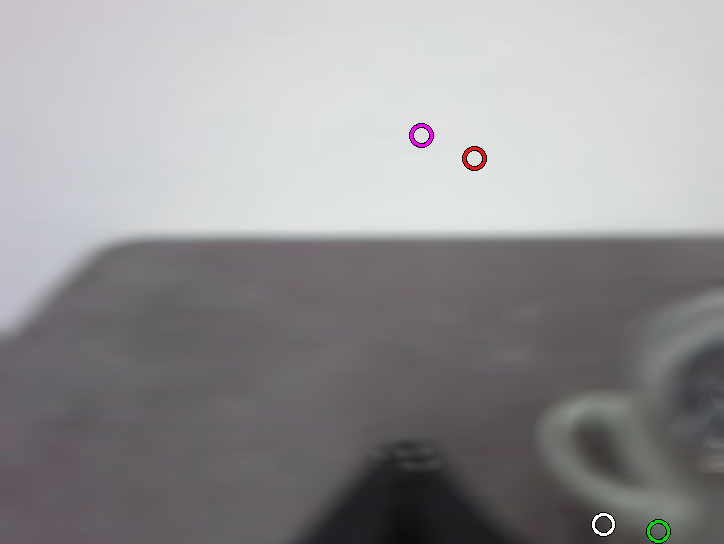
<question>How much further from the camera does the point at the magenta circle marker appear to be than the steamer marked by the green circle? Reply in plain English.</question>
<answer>54.1 cm more distance.</answer>
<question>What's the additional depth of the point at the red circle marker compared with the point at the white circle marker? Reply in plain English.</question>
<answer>47.6 cm, approximately.</answer>
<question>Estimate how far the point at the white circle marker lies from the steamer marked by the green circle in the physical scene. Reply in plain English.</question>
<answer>Straight line: 7.8 cm.</answer>
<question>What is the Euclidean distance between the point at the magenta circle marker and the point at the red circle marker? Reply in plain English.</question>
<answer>I'd say 6.2 cm.</answer>
